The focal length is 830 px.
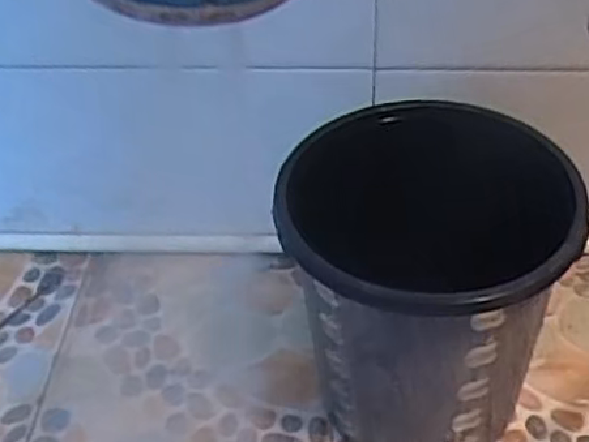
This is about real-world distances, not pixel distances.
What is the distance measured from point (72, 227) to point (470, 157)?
0.518 meters

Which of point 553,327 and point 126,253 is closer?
point 553,327

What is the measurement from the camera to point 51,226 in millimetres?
1027

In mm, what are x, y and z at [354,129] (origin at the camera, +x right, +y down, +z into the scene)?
(54, -82, 746)

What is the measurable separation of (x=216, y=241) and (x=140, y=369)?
0.194m

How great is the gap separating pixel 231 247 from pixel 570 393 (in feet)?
1.375

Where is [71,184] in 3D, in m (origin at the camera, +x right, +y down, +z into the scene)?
(-0.264, -0.044, 0.990)

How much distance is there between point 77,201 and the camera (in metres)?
1.006

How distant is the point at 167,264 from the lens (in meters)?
1.019

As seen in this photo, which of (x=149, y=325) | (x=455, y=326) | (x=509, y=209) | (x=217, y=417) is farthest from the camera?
(x=149, y=325)

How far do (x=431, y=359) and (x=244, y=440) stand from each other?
26.3cm

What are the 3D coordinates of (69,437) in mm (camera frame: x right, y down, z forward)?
(-223, 215, 842)

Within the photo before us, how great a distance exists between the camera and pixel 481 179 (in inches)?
29.64

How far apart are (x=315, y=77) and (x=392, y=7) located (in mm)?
131

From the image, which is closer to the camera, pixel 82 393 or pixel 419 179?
pixel 419 179

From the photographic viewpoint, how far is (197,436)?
83.1 cm

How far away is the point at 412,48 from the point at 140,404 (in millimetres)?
454

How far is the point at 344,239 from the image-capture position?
755 mm

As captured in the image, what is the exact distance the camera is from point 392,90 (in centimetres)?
86.9

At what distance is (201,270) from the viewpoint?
1006mm

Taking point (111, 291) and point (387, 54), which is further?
point (111, 291)

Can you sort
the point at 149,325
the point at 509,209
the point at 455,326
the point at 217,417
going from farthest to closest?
the point at 149,325 > the point at 217,417 > the point at 509,209 > the point at 455,326

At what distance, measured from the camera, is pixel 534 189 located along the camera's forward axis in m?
0.741
